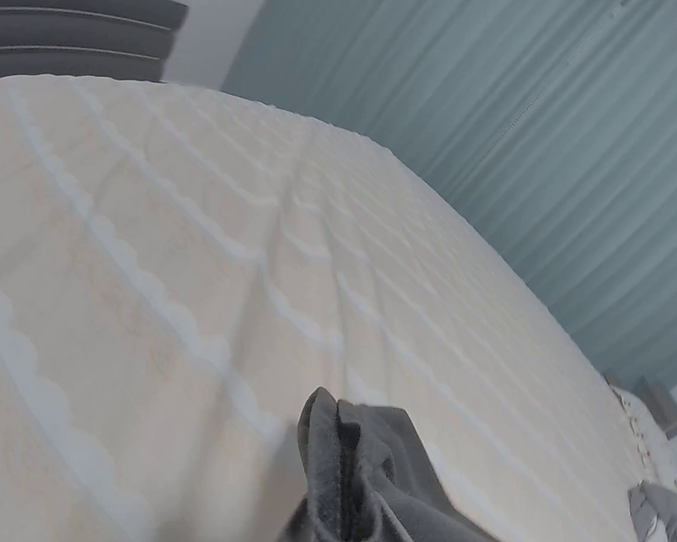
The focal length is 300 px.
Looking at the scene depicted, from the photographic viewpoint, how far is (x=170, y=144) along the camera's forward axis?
276 mm

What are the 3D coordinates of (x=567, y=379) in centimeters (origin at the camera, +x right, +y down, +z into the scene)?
(54.3, 23.0, 57.8)

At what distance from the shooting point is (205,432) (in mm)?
114

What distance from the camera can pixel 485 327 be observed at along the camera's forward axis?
428 millimetres

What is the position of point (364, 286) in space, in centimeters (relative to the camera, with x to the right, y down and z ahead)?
(2.5, 1.4, 29.1)

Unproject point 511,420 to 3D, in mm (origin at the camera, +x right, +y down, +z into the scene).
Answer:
(196, 159, 283)

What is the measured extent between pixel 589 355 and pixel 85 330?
1986mm

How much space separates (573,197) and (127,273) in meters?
1.697

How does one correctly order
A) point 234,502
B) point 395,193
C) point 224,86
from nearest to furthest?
point 234,502 < point 395,193 < point 224,86

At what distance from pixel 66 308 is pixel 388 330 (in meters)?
0.231

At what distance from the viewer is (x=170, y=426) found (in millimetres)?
107

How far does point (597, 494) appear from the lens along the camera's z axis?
29.3 centimetres

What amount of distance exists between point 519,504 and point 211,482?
0.262 m

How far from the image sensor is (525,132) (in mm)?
1291

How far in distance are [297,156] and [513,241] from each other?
1350 millimetres

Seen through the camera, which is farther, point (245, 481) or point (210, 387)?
point (210, 387)

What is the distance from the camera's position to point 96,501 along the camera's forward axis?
0.228 feet

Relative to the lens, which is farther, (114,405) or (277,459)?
(277,459)

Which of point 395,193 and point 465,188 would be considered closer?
point 395,193

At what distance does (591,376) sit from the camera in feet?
2.836

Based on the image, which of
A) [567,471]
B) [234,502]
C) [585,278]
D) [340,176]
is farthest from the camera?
[585,278]

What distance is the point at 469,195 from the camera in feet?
4.859

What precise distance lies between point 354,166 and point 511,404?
0.535 m
